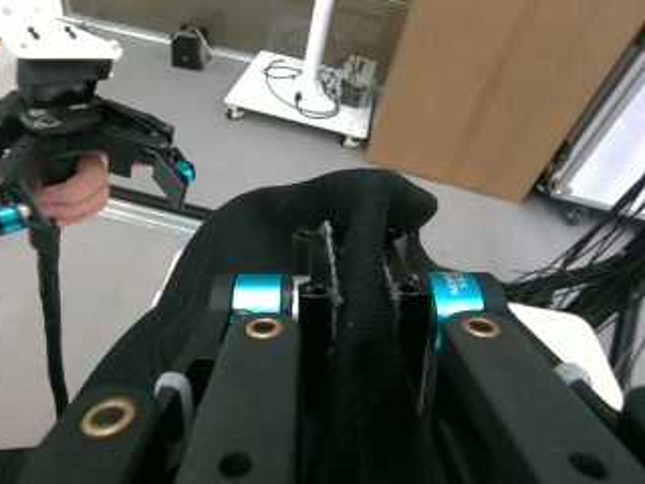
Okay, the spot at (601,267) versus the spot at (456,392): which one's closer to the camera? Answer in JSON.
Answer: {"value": "spot at (456,392)"}
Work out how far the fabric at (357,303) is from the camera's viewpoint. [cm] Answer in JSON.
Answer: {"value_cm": 9}
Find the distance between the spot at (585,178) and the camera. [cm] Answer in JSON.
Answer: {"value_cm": 188}
